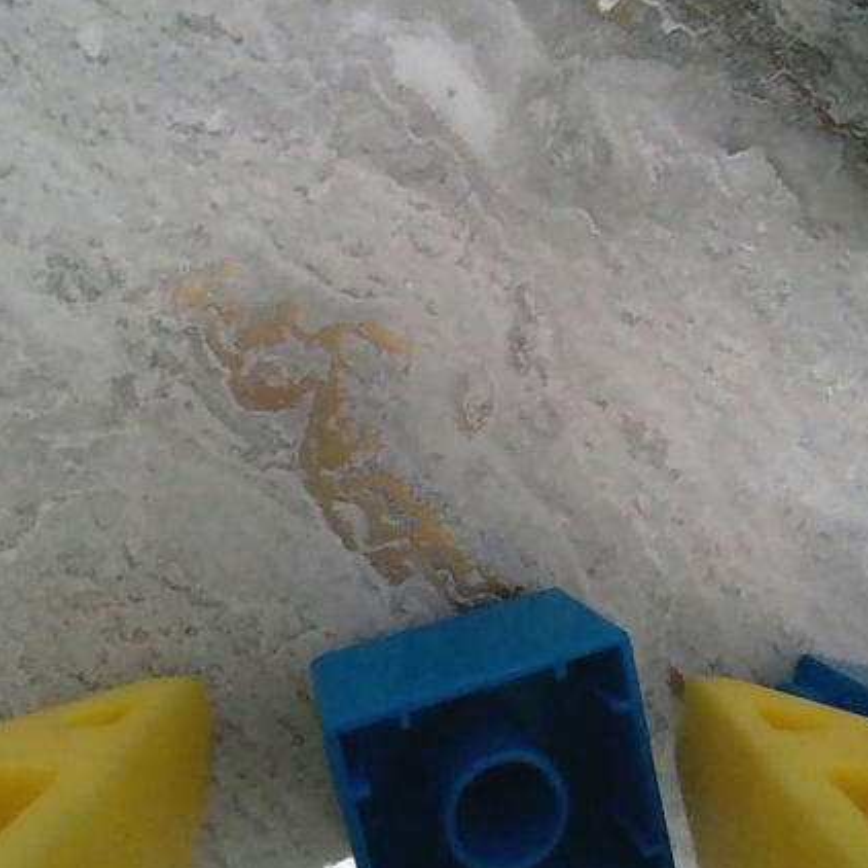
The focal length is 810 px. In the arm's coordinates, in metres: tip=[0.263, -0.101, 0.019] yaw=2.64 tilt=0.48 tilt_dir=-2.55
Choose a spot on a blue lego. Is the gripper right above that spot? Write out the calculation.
Blue lego: at (488, 739)
Spot straight below the gripper: (443, 724)
Error right in the picture ≈ 0.002 m
Error up in the picture ≈ 0.002 m
Picture right, in the arm's axes = (cos(yaw), sin(yaw)) = (cos(2.64), sin(2.64)) = (-0.877, 0.481)
Picture up, in the arm's axes = (-sin(yaw), cos(yaw)) = (-0.481, -0.877)
Move = error right * picture right + error up * picture up = 0.002 * (-0.877, 0.481) + 0.002 * (-0.481, -0.877) = (-0.003, -0.001) m
Target = tip + move = (0.263, -0.101) + (-0.003, -0.001) = (0.260, -0.102) m
Length of the move = sqrt((-0.003)^2 + (-0.001)^2) = 0.003 m
Lined up (within 0.02 m)? 0.003 < 0.02, so yes
